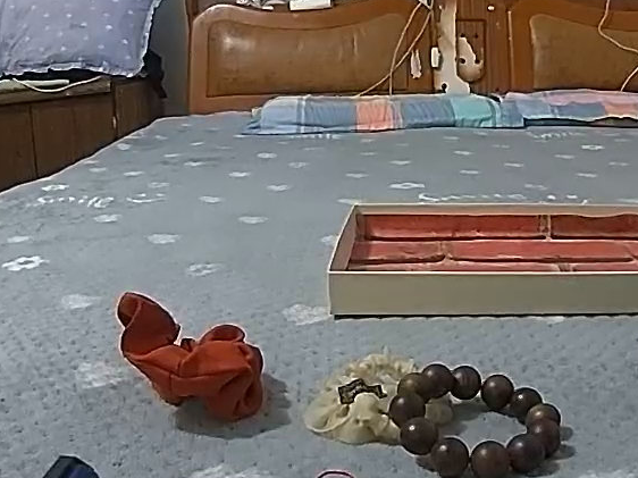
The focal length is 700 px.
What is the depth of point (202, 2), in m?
2.192
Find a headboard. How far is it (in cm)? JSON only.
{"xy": [402, 6], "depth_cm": 212.3}
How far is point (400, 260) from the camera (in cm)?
67.4
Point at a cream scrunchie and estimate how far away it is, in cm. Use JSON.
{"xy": [359, 421], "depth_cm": 37.3}
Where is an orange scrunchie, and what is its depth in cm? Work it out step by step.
Pixel: (213, 369)
Opposite edges: (121, 337), (262, 384)
Span in the image = sqrt((262 - 121)^2 + (384 - 337)^2) = 149 px
Actual span ≈ 8.6 cm
Distance = focal length * actual span / span in the image = 700 * 8.6 / 149 = 40.4 cm
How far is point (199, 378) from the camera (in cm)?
37.0
